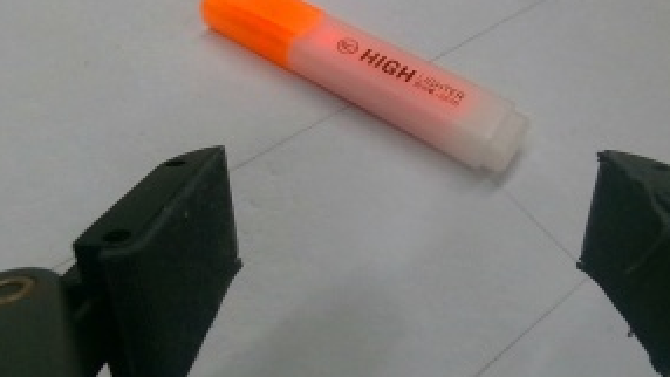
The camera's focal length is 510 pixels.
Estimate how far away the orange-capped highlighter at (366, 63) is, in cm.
17.0
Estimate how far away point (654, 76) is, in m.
0.190
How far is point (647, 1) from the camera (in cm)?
21.0
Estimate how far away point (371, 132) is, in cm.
16.9
